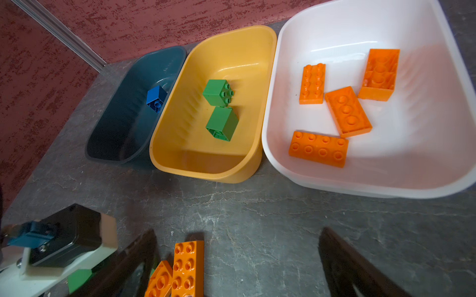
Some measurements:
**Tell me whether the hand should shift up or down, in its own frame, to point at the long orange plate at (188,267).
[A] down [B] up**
A

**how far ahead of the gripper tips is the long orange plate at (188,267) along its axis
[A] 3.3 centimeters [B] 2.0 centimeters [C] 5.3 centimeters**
C

